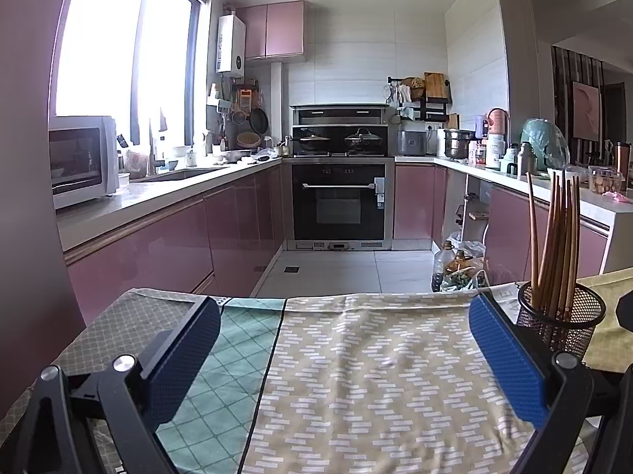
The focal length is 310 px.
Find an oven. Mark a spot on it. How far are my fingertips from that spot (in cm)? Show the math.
Where the fingertips would meet: at (343, 290), depth ≈ 13.1 cm
Oven: at (338, 200), depth ≈ 253.0 cm
Ahead = object depth − fingertip depth = 253.0 − 13.1 = 239.9 cm
Right of the fingertips ≈ -4.3 cm
Down from the fingertips ≈ -10.5 cm
Total distance = √(ahead² + right² + down²) = √(239.9² + (-4.3)² + (-10.5)²) = 240.2 cm
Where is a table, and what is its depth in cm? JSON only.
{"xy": [367, 387], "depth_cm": 26.1}
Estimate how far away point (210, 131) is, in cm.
223.8
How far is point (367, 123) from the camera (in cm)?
280.6
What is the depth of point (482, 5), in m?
1.769
